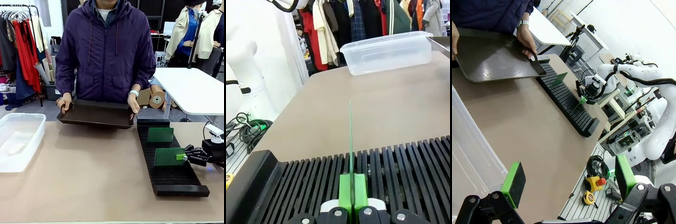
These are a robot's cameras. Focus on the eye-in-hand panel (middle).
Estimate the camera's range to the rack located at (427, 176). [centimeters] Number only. 19.9
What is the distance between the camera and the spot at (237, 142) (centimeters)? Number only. 80.9
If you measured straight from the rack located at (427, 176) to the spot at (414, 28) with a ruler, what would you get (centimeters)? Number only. 345.5
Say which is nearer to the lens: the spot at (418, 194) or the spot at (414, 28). spot at (418, 194)
